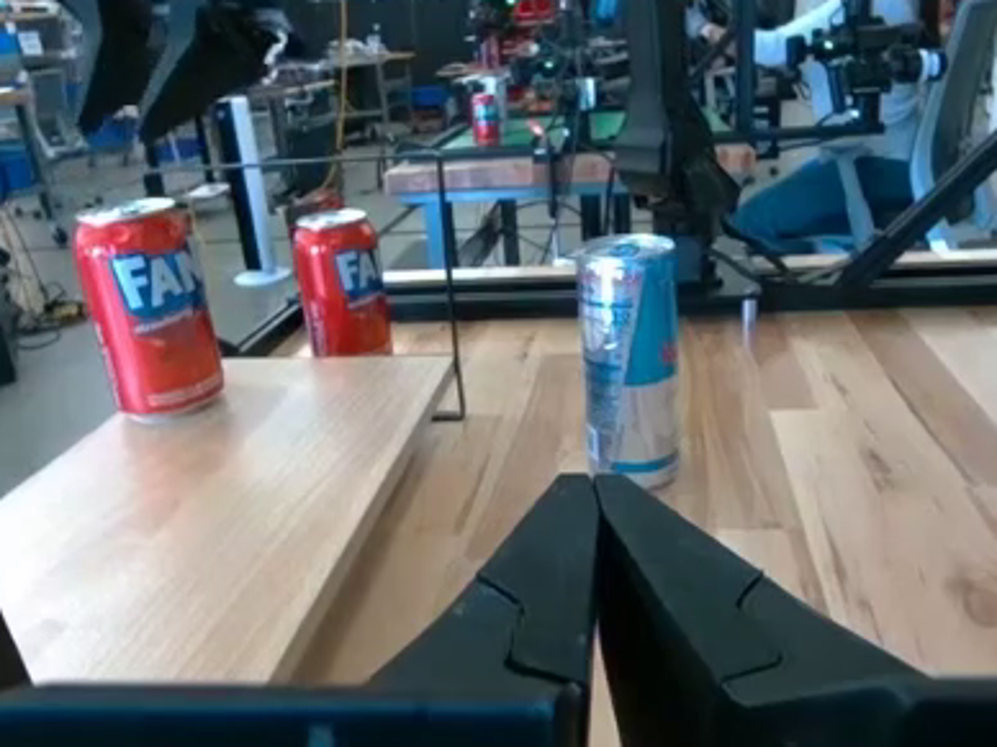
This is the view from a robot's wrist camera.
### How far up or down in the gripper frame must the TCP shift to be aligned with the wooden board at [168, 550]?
14.3cm down

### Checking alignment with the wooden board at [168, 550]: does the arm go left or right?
Left

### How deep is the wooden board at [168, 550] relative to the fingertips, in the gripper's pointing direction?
Approximately 21.8cm

